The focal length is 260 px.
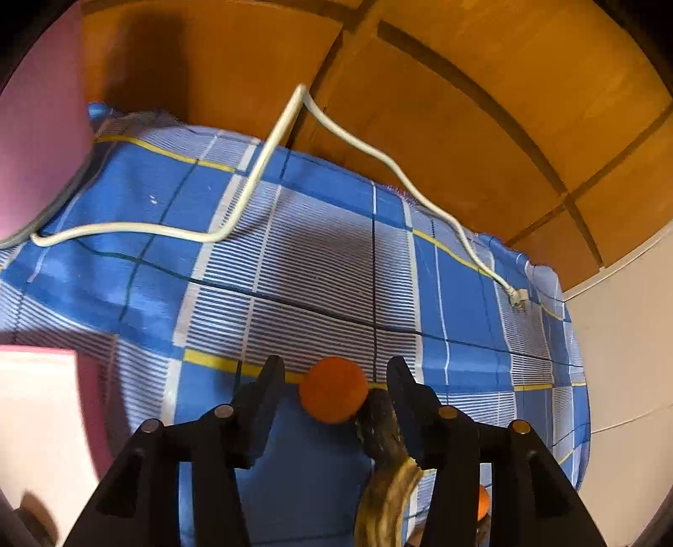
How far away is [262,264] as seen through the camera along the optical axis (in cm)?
17.2

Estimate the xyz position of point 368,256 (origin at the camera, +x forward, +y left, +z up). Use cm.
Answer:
(21.9, -2.9, 3.1)

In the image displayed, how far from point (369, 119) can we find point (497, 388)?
32.5 centimetres

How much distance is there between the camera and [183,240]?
150mm

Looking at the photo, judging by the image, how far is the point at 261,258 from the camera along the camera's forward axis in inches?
6.82

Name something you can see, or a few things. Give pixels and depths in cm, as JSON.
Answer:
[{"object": "small orange", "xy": [332, 394], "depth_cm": 12.8}, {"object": "dark fruit", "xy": [378, 425], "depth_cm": 13.2}]

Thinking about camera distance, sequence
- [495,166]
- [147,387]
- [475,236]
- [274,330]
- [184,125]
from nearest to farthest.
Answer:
[147,387] → [274,330] → [184,125] → [495,166] → [475,236]

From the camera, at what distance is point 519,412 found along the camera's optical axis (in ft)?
0.794

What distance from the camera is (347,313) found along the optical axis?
18.8 cm

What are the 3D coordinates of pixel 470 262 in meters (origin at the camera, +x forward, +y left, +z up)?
(0.299, -0.175, 0.039)

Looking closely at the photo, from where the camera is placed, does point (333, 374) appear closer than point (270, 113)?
Yes

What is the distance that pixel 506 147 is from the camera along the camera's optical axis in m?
0.224

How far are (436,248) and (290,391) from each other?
0.697ft

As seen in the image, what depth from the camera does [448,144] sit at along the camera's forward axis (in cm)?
24.1

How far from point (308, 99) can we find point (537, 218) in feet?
1.285

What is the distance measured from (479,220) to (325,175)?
0.825 feet

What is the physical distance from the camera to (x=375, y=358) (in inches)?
7.24

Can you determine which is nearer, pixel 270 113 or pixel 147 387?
pixel 147 387
